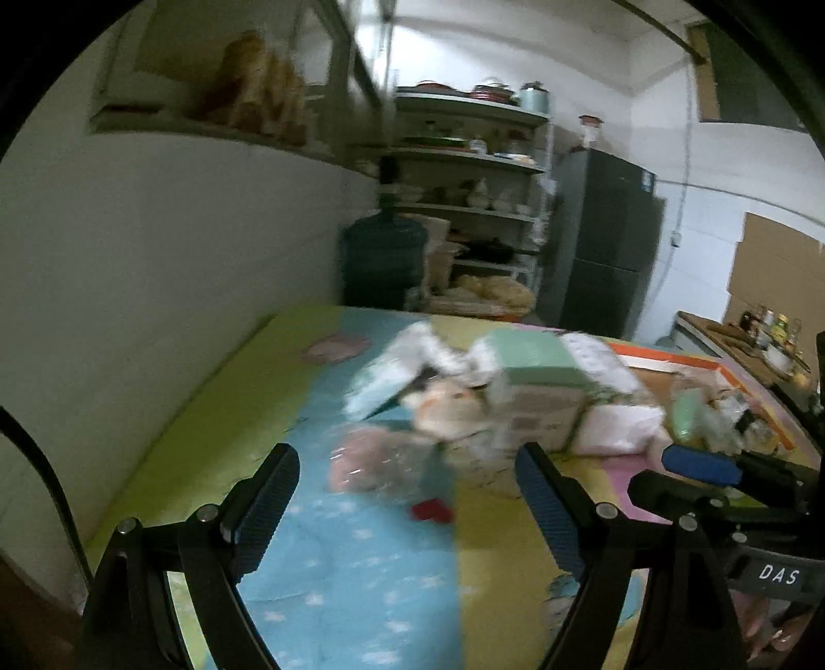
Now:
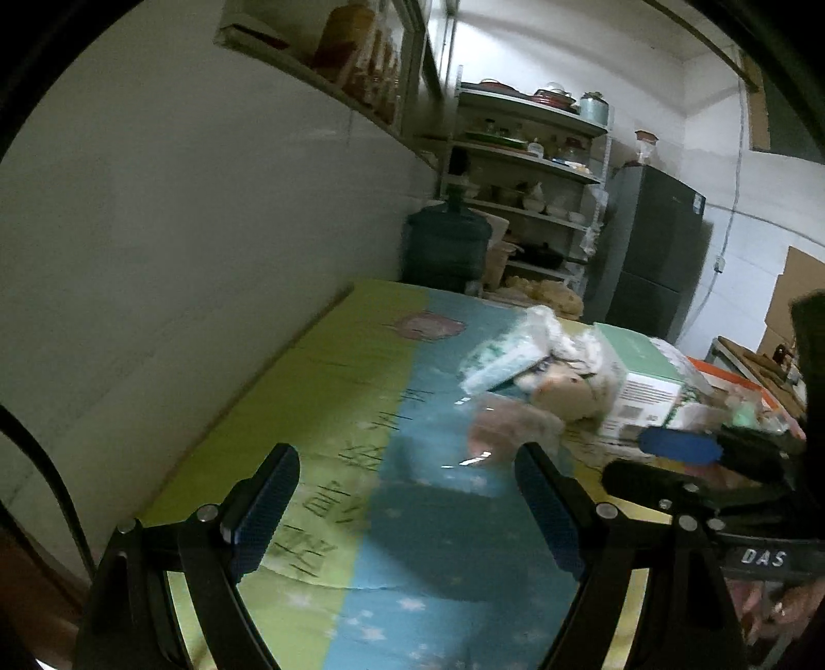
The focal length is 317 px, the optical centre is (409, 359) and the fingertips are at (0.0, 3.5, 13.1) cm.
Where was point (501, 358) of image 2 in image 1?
[373, 383]
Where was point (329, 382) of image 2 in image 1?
[233, 416]
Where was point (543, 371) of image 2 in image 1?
[425, 389]
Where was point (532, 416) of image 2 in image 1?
[390, 442]
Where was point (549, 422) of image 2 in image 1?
[412, 446]
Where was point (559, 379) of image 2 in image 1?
[442, 395]
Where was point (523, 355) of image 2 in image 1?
[390, 379]
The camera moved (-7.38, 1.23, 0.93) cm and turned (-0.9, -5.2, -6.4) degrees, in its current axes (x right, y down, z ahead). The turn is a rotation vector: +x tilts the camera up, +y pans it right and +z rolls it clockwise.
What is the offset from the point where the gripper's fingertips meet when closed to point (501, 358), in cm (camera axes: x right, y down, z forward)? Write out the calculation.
Same point in image 1: (373, 383)
Lens distortion: small
Corrected for the turn = (373, 383) rotated by (0.9, 5.2, 6.4) degrees = (400, 375)
Parallax in x = 400 − 501 = -101 px
Pixels from centre = 400 − 409 = -9 px
Depth = (focal length × move right − pixels from centre × move ahead) ÷ parallax = (317 × (-7.38) − (-9) × 0.93) ÷ (-101) = (-2339.46 − (-8.37)) ÷ (-101) = -2331.09 ÷ (-101) = 23.1 cm
Right of the camera ≈ 6.9 cm
Down from the camera ≈ 0.0 cm
Offset = (right, down, depth) − fingertips = (6.9, 0.0, 23.1) − (0.0, 3.5, 13.1) = (6.9, -3.5, 10.0) cm
Between the fingers? no
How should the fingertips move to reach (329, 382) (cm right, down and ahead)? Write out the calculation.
Same point in image 1: (233, 416)
Lens distortion: too large to triangulate
Depth ≈ 24.8 cm
Right of the camera = (x − centre x) × depth ÷ focal length = (329 − 409) × 24.8 ÷ 317 = -6.3 cm
Down from the camera = (y − centre y) × depth ÷ focal length = (382 − 359) × 24.8 ÷ 317 = 1.8 cm
Offset = (right, down, depth) − fingertips = (-6.3, 1.8, 24.8) − (0.0, 3.5, 13.1) = (-6.3, -1.7, 11.7) cm
Between the fingers? no
